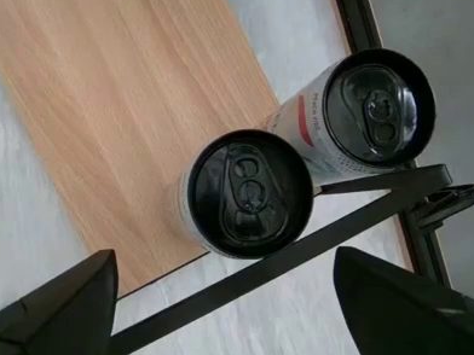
Input: If the black-topped can located at [247, 196] were shoved straight toward the dark lid located at [374, 106], which way would it slide in the camera's view, left or right?
A) right
B) left
Output: A
Input: Which way should the wrist shift in the image, right or left, to go from hovering above the black-topped can located at [247, 196] to hovering above the dark lid located at [374, 106]?
A) right
B) left
Output: A
